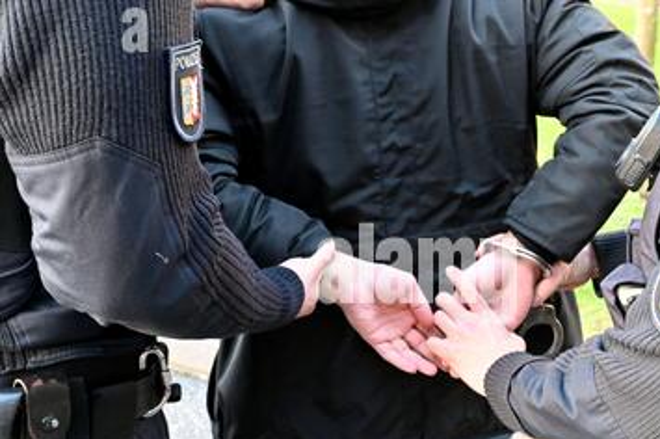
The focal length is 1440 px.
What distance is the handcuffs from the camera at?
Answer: 2.02 m
